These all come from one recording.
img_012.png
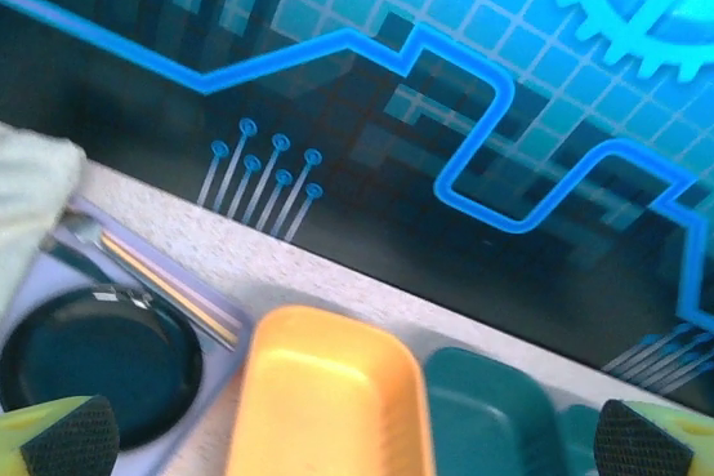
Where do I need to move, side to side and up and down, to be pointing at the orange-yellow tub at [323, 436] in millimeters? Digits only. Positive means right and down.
[-28, 292]
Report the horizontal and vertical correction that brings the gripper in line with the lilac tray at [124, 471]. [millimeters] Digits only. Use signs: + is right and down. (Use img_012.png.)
[-168, 243]
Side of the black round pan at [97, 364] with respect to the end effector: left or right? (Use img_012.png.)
left
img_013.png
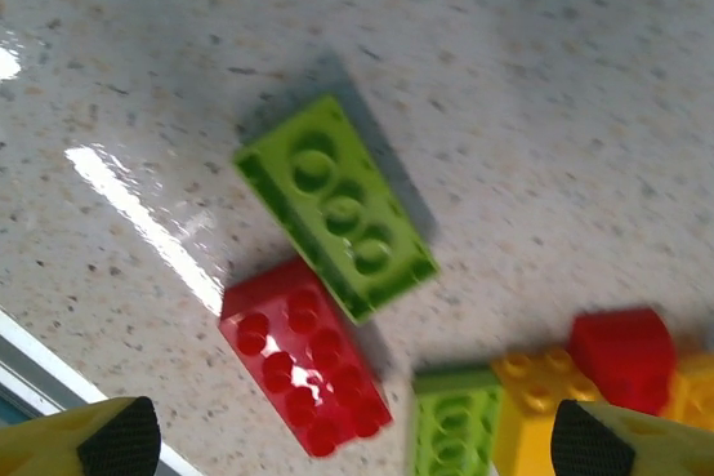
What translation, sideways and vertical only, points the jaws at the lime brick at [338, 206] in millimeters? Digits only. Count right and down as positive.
[-5, -17]
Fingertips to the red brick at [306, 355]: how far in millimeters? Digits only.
59
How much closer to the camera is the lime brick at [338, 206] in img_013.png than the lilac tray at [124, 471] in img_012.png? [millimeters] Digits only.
222
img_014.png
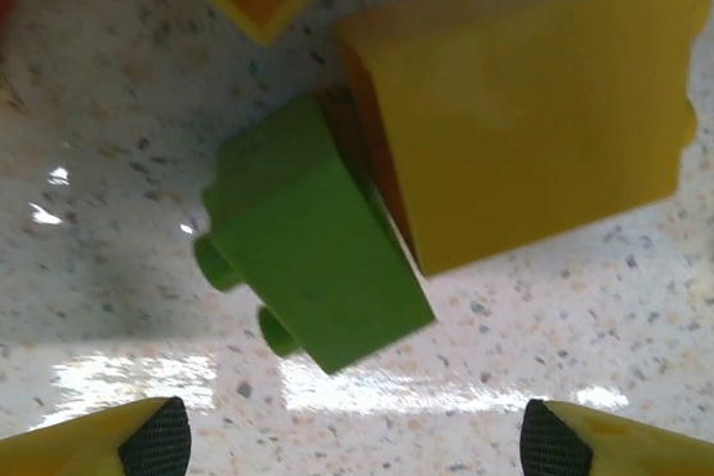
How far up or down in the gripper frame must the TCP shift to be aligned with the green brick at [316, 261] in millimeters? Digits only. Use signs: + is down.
-40
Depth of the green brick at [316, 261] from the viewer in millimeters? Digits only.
66
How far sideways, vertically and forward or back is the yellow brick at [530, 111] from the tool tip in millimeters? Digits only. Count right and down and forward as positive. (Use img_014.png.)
[21, -59, -6]
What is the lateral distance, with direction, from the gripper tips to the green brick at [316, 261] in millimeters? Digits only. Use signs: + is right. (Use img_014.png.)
-5
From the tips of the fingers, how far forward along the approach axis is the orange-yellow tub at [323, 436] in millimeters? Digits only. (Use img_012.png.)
256
